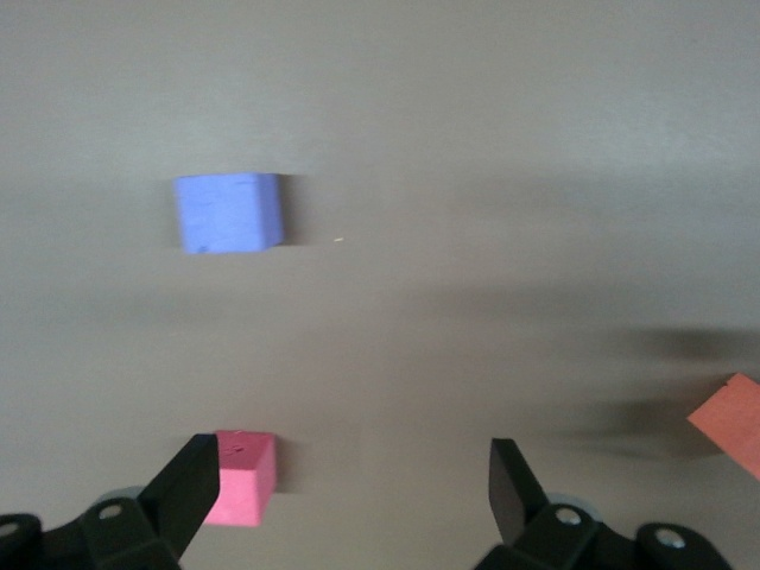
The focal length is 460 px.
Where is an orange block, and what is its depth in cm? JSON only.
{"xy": [729, 423], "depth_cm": 39.5}
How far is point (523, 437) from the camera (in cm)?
44.7
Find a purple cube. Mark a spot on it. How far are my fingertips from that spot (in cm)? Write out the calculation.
Where the fingertips would meet: pixel (354, 464), depth ≈ 16.4 cm
Purple cube: pixel (227, 213), depth ≈ 34.7 cm
Ahead = object depth − fingertip depth = 34.7 − 16.4 = 18.3 cm
Right of the fingertips ≈ -10.8 cm
Down from the fingertips ≈ -12.0 cm
Total distance = √(ahead² + right² + down²) = √(18.3² + (-10.8)² + (-12.0)²) = 24.4 cm
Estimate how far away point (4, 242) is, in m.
0.418
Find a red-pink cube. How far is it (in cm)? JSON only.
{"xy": [244, 477], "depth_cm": 40.4}
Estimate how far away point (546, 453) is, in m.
0.450
